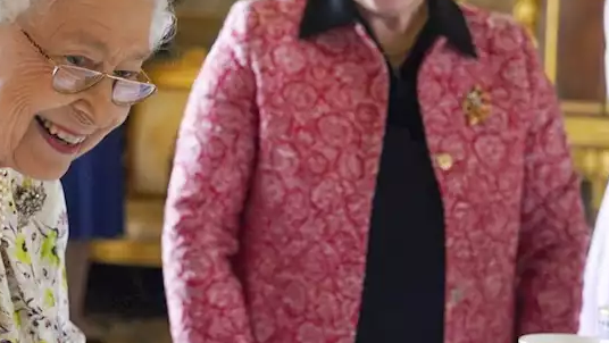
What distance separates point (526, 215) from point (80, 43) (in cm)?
100

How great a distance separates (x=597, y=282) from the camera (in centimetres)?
377

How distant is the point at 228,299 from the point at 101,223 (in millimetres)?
4506

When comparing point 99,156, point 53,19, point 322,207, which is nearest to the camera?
point 53,19

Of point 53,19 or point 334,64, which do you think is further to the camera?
point 334,64

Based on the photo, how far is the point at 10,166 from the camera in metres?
1.76

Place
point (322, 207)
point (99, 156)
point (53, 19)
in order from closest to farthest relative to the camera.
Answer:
point (53, 19), point (322, 207), point (99, 156)

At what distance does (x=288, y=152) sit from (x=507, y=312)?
1.32 feet

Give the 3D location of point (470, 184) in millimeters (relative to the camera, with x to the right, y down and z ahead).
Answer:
(228, 18, 2407)

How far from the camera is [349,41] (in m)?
2.42

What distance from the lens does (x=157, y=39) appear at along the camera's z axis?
1845mm

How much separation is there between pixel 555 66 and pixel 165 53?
5.64ft

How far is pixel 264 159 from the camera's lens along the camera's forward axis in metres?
2.38

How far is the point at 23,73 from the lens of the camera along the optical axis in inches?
66.8

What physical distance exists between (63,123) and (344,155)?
2.34 ft

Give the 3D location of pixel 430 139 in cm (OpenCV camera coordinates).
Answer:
(17, -4, 240)

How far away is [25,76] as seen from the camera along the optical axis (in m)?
1.70

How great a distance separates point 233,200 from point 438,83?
32 cm

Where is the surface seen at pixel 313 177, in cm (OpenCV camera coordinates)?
(1, 1, 237)

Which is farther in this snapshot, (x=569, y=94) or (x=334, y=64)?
(x=569, y=94)

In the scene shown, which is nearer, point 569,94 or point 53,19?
point 53,19

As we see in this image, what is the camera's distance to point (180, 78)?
745cm

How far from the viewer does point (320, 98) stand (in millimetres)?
2378
